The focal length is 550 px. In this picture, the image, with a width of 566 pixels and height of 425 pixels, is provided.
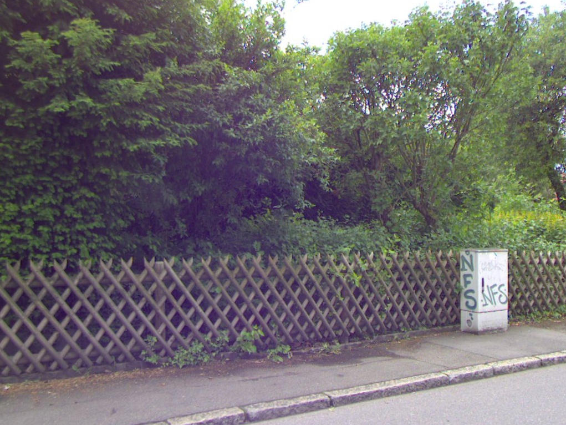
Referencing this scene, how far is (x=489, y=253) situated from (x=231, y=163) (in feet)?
13.0

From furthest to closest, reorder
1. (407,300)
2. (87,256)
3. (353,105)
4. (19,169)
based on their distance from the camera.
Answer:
(353,105) → (407,300) → (87,256) → (19,169)

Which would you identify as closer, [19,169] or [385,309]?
[19,169]

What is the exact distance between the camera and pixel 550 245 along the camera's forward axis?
1024cm

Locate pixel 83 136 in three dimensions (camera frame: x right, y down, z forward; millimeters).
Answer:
(-1908, -702, 5163)

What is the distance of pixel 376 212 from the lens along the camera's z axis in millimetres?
8331

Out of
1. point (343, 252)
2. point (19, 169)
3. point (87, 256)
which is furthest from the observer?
point (343, 252)

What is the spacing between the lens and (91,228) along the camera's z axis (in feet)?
18.6

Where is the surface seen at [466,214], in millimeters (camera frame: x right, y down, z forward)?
(3435, 50, 10395)

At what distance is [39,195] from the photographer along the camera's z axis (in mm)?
4970

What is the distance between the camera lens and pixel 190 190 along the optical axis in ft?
19.5

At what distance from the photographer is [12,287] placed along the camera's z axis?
4765 mm

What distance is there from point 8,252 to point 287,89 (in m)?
3.47

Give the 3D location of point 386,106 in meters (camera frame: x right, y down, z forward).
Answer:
(1.57, -1.55, 8.42)

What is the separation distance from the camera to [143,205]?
6053 millimetres

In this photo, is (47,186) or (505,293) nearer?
(47,186)

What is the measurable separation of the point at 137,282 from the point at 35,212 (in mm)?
1432

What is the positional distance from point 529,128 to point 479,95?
503cm

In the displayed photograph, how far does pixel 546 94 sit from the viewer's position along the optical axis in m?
12.6

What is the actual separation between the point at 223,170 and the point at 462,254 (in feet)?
11.9

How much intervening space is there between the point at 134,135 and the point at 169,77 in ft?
2.44

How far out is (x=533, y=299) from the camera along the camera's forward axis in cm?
889

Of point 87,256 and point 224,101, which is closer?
point 87,256
